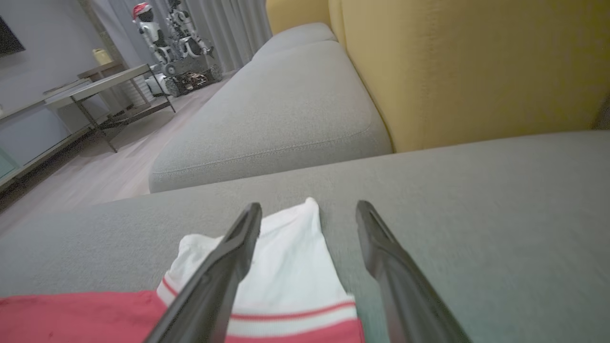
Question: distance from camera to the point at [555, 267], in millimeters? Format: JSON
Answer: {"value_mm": 146}

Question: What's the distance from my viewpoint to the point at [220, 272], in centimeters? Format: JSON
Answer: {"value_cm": 7.2}

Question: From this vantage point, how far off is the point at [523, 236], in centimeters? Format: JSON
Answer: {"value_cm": 16.8}

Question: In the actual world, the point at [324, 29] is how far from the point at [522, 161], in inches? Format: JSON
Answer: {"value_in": 72.3}

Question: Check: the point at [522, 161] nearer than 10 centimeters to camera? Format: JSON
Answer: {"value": false}

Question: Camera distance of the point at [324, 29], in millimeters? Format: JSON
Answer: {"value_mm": 1677}

